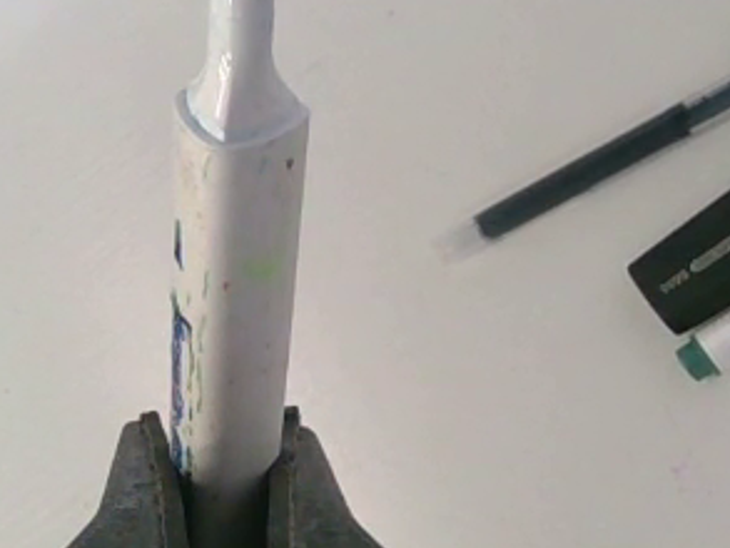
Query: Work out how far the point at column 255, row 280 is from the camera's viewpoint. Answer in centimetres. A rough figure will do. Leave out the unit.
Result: 10
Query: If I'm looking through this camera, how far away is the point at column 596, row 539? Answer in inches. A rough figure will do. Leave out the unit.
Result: 12
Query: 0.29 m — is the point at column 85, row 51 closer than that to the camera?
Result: No.
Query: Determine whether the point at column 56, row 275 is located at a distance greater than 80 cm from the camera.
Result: No.
